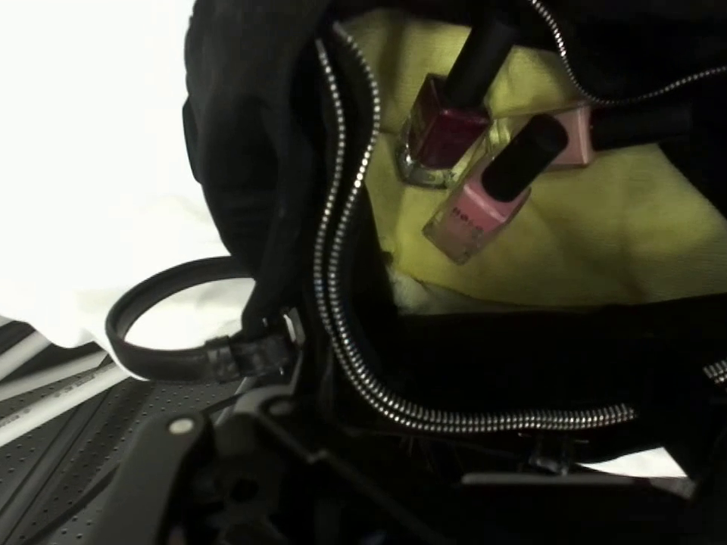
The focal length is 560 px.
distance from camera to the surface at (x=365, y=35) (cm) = 25
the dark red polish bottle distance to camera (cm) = 24
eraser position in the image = No eraser in view
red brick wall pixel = Red brick wall not found
